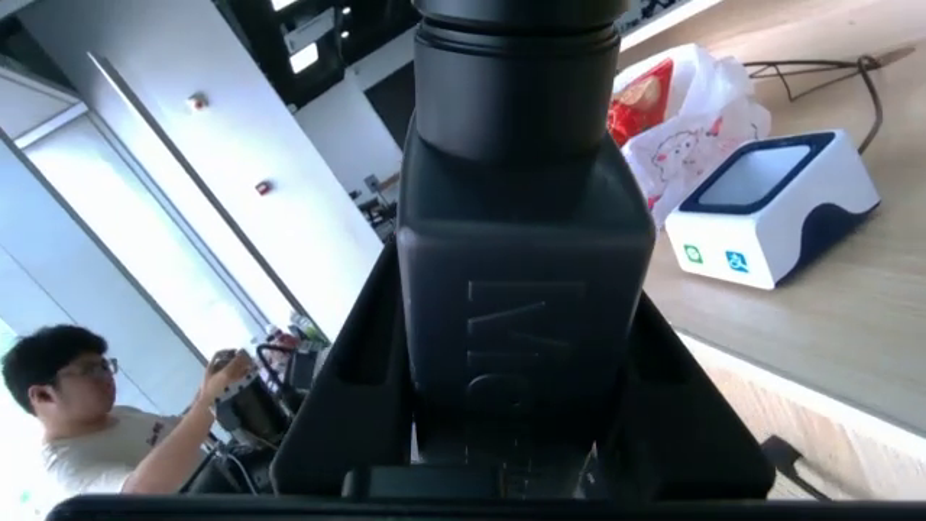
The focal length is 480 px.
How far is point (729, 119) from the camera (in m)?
0.531
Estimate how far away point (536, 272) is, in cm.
6.5
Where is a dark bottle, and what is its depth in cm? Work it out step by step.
Position in the image: (528, 232)
Opposite edges: (400, 209), (646, 209)
Size in pixels = 646 - 400 = 246 px
Actual size ≈ 3.4 cm
Depth = focal length × actual size / size in pixels = 480 × 3.4 / 246 = 6.6 cm
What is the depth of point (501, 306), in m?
0.069
